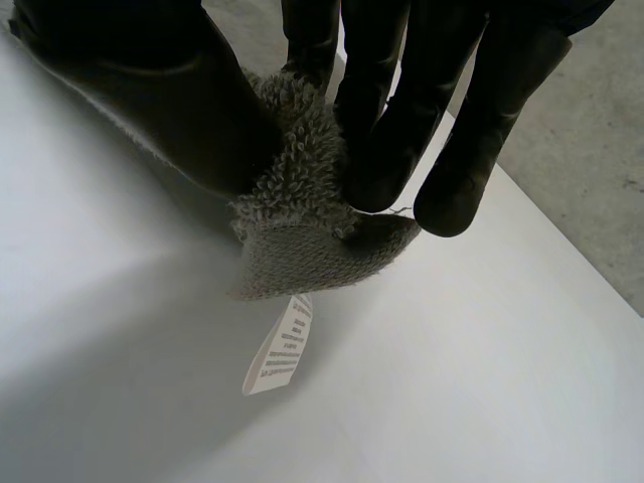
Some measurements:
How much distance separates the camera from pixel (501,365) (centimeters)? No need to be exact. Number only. 30
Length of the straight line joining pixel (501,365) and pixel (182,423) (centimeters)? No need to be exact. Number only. 24
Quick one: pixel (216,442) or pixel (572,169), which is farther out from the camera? pixel (572,169)
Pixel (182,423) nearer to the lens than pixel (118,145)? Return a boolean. true
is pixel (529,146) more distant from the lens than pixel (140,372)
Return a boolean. true
